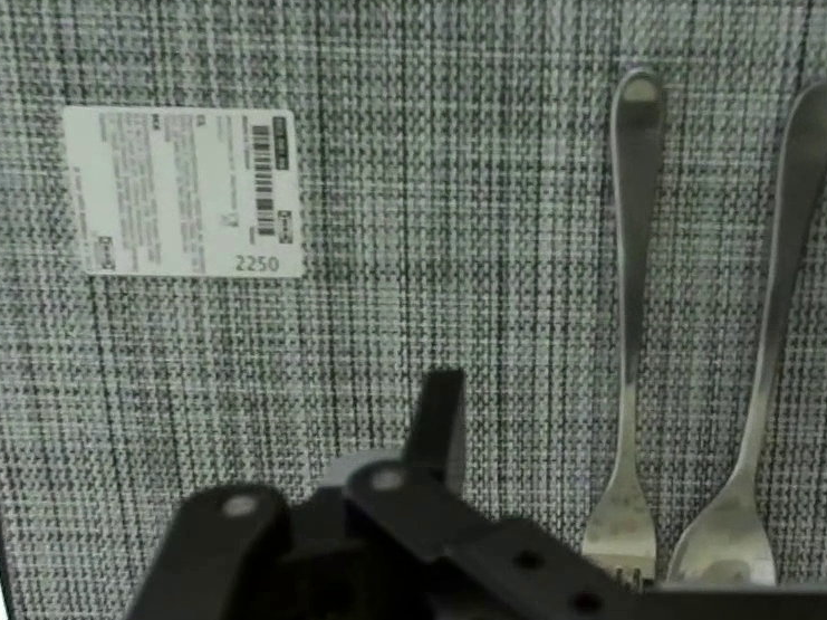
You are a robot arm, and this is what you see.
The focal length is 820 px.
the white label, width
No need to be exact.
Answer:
61 mm.
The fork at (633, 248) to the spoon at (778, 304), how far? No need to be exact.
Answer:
43 mm.
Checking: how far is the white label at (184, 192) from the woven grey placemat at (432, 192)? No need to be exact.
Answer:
66 mm.
